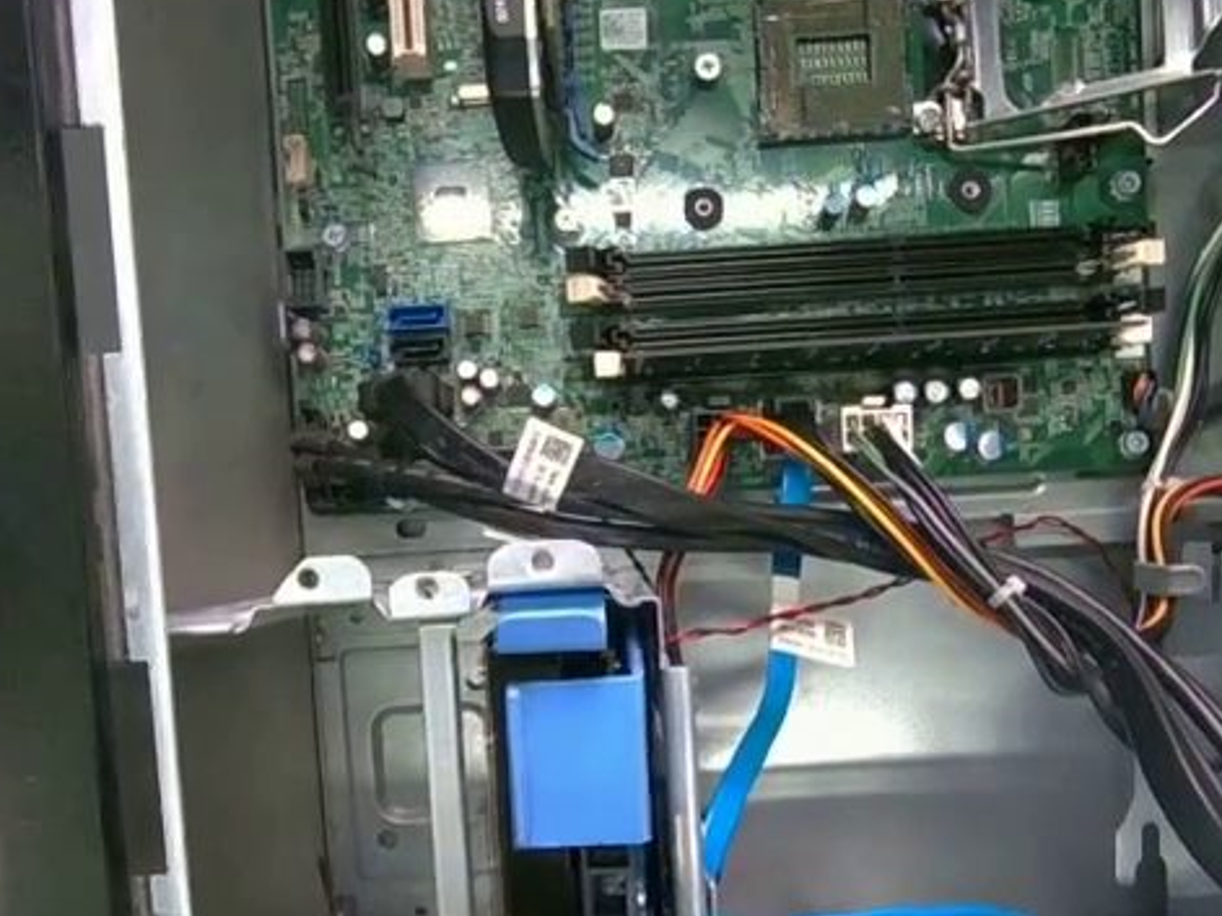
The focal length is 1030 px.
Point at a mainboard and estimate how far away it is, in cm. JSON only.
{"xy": [623, 203], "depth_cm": 29.2}
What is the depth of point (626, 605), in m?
0.163
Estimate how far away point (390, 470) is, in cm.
24.5
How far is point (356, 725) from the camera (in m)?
0.315
